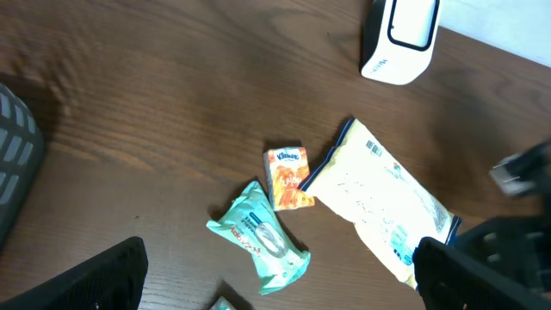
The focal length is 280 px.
What's the distance from my viewpoint to pixel 195,256? Tell me briefly.
The camera is 32.2cm from pixel 195,256.
Give the depth of pixel 301,24 relative to the camera. Tell me briefly.
It's 42.1cm away.
Say the depth of pixel 23,124. Tell me briefly.
The depth is 24.0cm.
Estimate depth: pixel 135,140. Tell me briefly.
About 32.8cm from the camera.
Give me the direct distance from pixel 195,256 to pixel 10,50. Tell me briefly.
Around 31.0cm.
From where this photo was taken, how far away is pixel 10,50? Tell me briefly.
It's about 31.1cm away.
is pixel 508,24 nearer to camera compared to pixel 375,47
no
